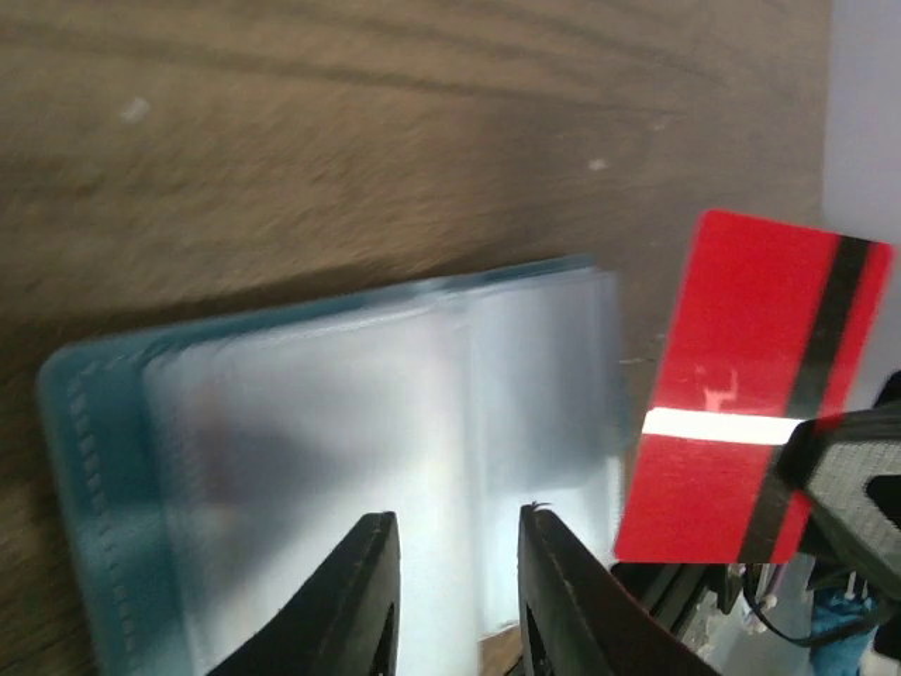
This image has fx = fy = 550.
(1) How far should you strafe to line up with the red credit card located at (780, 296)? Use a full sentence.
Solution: The horizontal offset in the image from the tool tip to the red credit card located at (780, 296) is 73 mm right.
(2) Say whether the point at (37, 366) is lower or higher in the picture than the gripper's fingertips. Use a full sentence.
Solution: In the picture, the point at (37, 366) appears higher than the gripper's fingertips.
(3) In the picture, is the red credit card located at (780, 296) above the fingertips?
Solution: Yes.
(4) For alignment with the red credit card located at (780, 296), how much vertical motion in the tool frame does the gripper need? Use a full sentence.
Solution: In the gripper frame, the vertical correction needed to align with the red credit card located at (780, 296) is 29 mm up.
